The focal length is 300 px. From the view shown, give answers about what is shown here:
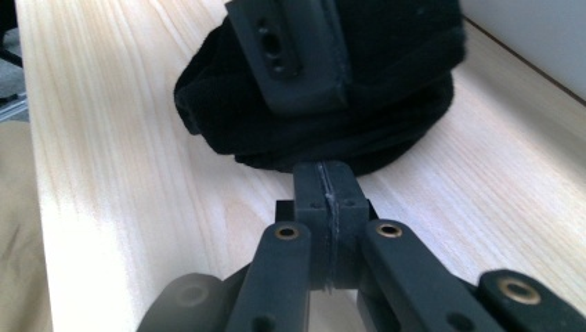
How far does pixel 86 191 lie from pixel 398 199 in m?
0.128

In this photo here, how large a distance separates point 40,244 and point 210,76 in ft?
0.634

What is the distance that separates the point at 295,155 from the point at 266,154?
14mm

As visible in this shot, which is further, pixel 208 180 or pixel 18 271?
pixel 18 271

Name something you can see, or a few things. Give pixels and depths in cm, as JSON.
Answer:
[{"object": "cloth", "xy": [386, 130], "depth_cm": 9.5}]

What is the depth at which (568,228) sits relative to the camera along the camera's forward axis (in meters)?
0.100

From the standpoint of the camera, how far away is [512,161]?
114mm

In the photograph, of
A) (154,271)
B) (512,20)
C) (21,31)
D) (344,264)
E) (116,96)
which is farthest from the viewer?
(21,31)

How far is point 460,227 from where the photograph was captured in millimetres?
104

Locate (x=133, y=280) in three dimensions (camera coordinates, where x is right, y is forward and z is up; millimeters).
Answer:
(-57, 107, -41)

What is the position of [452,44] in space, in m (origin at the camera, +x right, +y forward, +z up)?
(0.042, 0.078, 0.032)

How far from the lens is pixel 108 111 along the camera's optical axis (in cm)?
14.7

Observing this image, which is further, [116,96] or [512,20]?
[116,96]

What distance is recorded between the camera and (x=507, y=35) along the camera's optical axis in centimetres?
13.3

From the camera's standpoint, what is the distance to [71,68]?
0.166 m

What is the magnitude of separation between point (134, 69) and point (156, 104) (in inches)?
1.22

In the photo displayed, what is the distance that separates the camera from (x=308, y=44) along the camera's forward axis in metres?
0.077

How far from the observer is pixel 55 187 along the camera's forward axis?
0.129 meters
